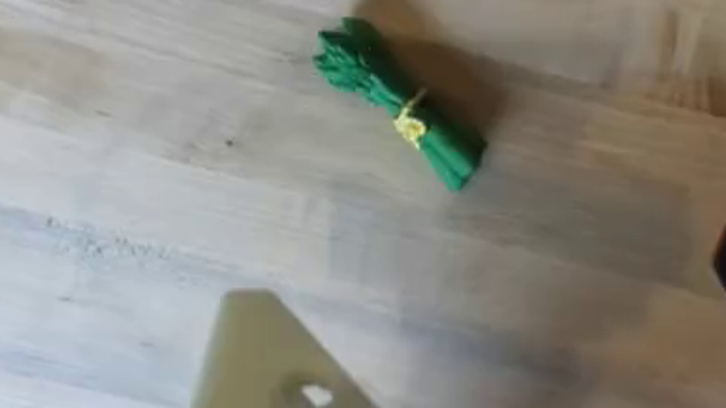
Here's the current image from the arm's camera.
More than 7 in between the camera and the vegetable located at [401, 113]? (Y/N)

Y

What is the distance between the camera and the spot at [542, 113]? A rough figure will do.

Depth: 36 cm.

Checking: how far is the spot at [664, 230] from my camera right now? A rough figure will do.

Approximately 36 cm.

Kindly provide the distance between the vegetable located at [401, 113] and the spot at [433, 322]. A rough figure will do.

Around 11 cm, point to point.

